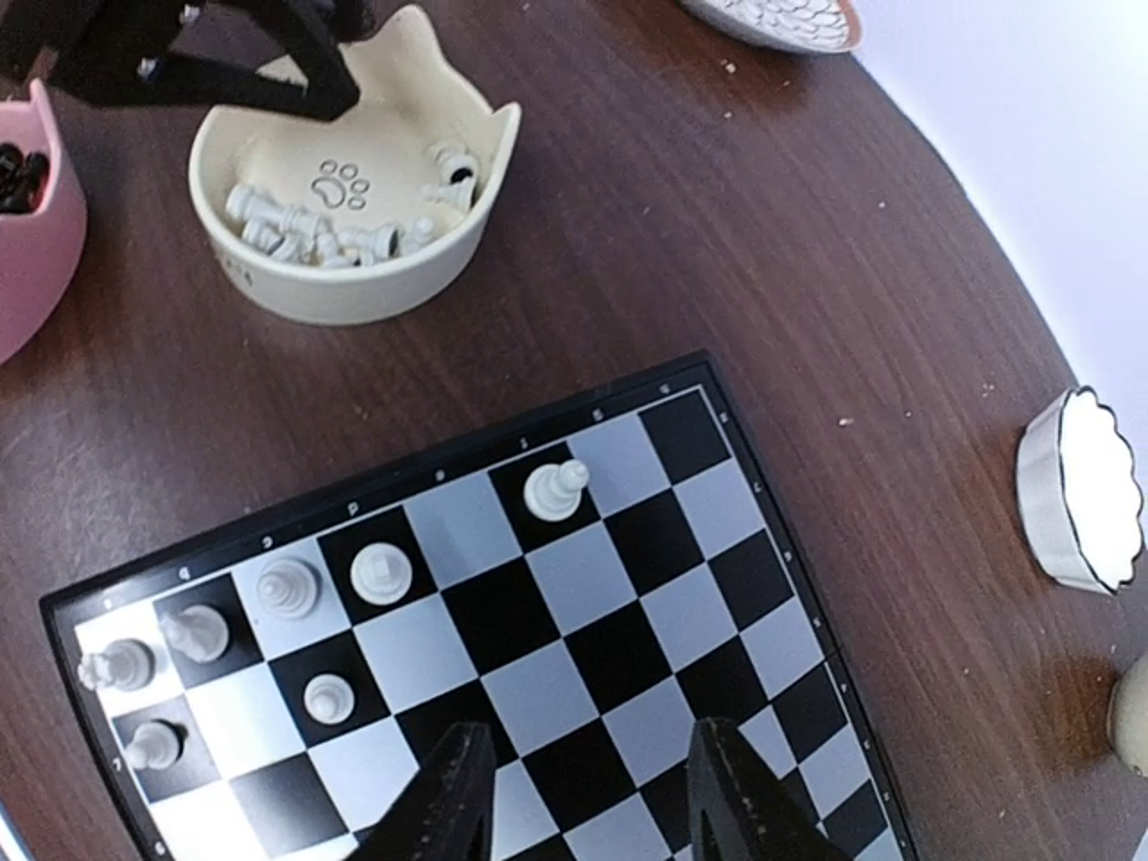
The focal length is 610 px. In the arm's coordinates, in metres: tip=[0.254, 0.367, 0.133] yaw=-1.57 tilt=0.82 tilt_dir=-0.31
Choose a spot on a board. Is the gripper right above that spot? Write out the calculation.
Board: at (628, 619)
Spot straight below the gripper: (495, 699)
Error right in the picture ~ 0.047 m
Error up in the picture ~ 0.028 m
Picture right, in the arm's axes = (cos(yaw), sin(yaw)) = (cos(-1.57), sin(-1.57)) = (0.001, -1.000)
Picture up, in the arm's axes = (-sin(yaw), cos(yaw)) = (1.000, 0.001)
Move = error right * picture right + error up * picture up = 0.047 * (0.001, -1.000) + 0.028 * (1.000, 0.001) = (0.028, -0.047) m
Goal = tip + move = (0.254, 0.367) + (0.028, -0.047) = (0.282, 0.320) m
Length of the move = sqrt(0.028**2 + (-0.047)**2) = 0.055 m
Lined up (within 0.02 m)? 0.055 >= 0.02, so no
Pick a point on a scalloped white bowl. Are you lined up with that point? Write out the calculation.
Scalloped white bowl: at (1078, 492)
Spot straight below the gripper: (495, 699)
Error right in the picture ~ 0.410 m
Error up in the picture ~ 0.089 m
Picture right, in the arm's axes = (cos(yaw), sin(yaw)) = (cos(-1.57), sin(-1.57)) = (0.001, -1.000)
Picture up, in the arm's axes = (-sin(yaw), cos(yaw)) = (1.000, 0.001)
Move = error right * picture right + error up * picture up = 0.410 * (0.001, -1.000) + 0.089 * (1.000, 0.001) = (0.089, -0.410) m
Goal = tip + move = (0.254, 0.367) + (0.089, -0.410) = (0.343, -0.043) m
Length of the move = sqrt(0.089**2 + (-0.410)**2) = 0.420 m
Lined up (within 0.02 m)? 0.420 >= 0.02, so no
